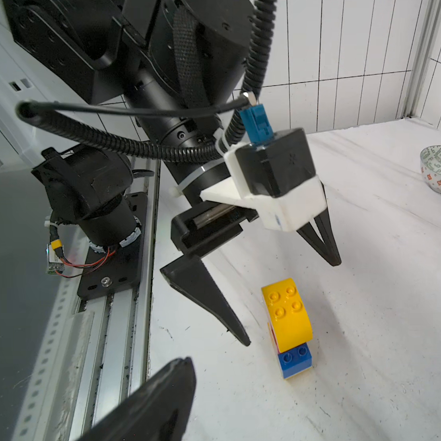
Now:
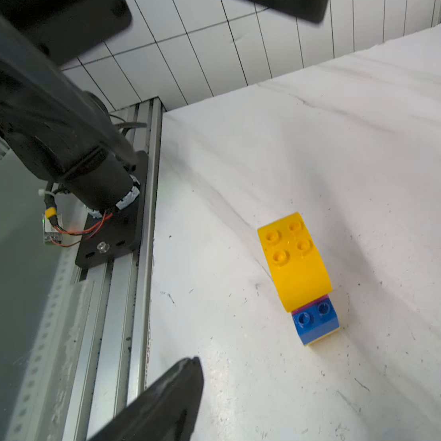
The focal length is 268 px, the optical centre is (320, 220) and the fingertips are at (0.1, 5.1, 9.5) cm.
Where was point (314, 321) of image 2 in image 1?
[294, 360]
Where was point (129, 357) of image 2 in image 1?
[127, 384]
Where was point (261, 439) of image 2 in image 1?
out of view
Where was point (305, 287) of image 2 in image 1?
[294, 336]
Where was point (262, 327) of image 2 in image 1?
[249, 363]
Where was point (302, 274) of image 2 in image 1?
[293, 326]
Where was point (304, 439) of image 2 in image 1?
out of view
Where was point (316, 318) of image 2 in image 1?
[296, 358]
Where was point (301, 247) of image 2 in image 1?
[294, 306]
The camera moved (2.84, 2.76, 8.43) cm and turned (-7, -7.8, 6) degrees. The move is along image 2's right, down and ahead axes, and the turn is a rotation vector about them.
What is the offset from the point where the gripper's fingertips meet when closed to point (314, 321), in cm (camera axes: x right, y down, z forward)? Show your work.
In image 1: (294, 360)
Lens distortion: small
With the camera's turn undone = (294, 360) rotated by (7, 7.8, -6) degrees = (343, 321)
Shift in x = 343 - 314 = 29 px
Pixels from centre = 343 - 320 = 23 px
Depth = (focal length × move right - pixels from centre × move ahead) / shift = (268 × 2.84 - 23 × 8.43) / 29 = (761.12 - 193.89) / 29 = 567.23 / 29 = 19.6 cm
Right of the camera ≈ -0.4 cm
Down from the camera ≈ 6.9 cm
Offset = (right, down, depth) - fingertips = (-0.4, 6.9, 19.6) - (0.1, 5.1, 9.5) = (-0.5, 1.8, 10.1) cm
If I closed now, would that point be between the fingertips? no
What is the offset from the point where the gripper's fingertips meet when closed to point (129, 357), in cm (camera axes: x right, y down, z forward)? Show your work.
In image 1: (127, 384)
Lens distortion: small
With the camera's turn undone = (127, 384) rotated by (7, 7.8, -6) degrees = (201, 346)
Shift in x = 201 - 129 = 72 px
Pixels from centre = 201 - 320 = -119 px
Depth = (focal length × move right - pixels from centre × move ahead) / shift = (268 × 2.84 - (-119) × 8.43) / 72 = (761.12 - (-1003.17)) / 72 = 1764.29 / 72 = 24.5 cm
Right of the camera ≈ -17.5 cm
Down from the camera ≈ 11.7 cm
Offset = (right, down, depth) - fingertips = (-17.5, 11.7, 24.5) - (0.1, 5.1, 9.5) = (-17.6, 6.6, 15.0) cm
If I closed now, would that point be between the fingertips? no
